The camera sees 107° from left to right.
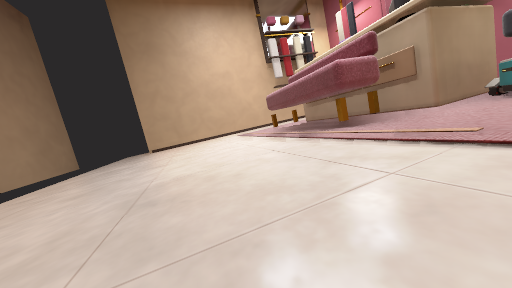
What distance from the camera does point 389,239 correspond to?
0.877 feet

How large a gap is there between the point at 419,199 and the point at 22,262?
2.811 feet

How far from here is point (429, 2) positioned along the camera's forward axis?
4.395 ft

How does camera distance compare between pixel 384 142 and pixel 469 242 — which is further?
pixel 384 142

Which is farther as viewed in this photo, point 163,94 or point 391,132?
point 163,94

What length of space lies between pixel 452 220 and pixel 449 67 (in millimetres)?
1750

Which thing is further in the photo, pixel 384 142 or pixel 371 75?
pixel 371 75

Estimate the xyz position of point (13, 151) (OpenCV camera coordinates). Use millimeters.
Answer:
(-3328, 103, 2601)

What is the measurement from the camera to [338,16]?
161.85 inches

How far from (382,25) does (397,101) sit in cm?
65.2

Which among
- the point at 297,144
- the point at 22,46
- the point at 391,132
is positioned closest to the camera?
the point at 391,132

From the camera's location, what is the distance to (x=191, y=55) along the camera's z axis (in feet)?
13.183

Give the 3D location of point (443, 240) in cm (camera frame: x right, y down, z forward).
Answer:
(24.3, 12.5, 24.6)

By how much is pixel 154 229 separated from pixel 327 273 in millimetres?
402

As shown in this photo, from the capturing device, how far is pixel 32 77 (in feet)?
10.814

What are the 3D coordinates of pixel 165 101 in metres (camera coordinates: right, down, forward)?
(-1.861, -0.874, 3.898)

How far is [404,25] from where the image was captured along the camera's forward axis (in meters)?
1.460

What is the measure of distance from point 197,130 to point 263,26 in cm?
280.1

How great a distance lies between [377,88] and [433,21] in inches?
22.57

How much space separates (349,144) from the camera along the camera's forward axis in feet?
2.915

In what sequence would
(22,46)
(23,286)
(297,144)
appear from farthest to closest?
(22,46) > (297,144) > (23,286)

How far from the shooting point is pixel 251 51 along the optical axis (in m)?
4.439

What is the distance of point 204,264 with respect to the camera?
29.9 cm
